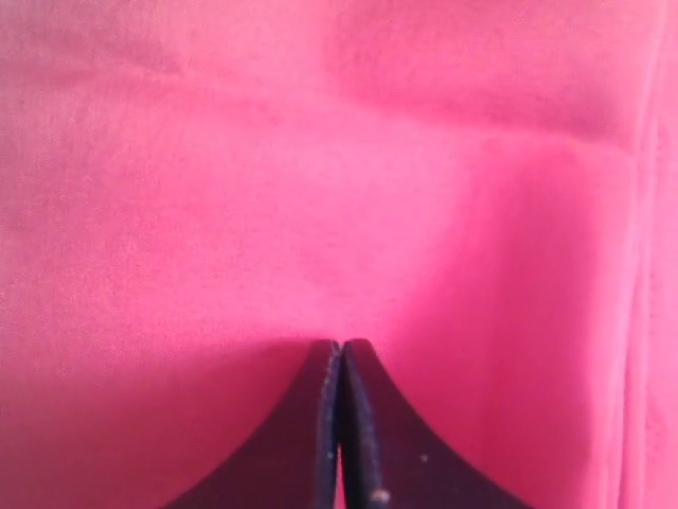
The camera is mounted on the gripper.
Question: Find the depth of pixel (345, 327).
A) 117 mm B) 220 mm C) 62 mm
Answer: A

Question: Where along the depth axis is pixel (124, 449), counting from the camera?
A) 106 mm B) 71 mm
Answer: A

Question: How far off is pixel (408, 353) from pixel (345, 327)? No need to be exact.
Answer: 16 mm

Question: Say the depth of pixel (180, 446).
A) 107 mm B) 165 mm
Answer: A

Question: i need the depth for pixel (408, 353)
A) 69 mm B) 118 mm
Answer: B

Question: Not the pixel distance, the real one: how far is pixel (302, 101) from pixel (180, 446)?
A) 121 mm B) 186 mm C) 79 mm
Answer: C

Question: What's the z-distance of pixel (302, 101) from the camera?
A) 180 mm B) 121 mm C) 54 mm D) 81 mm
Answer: B

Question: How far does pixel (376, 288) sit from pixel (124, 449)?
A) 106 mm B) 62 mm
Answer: B

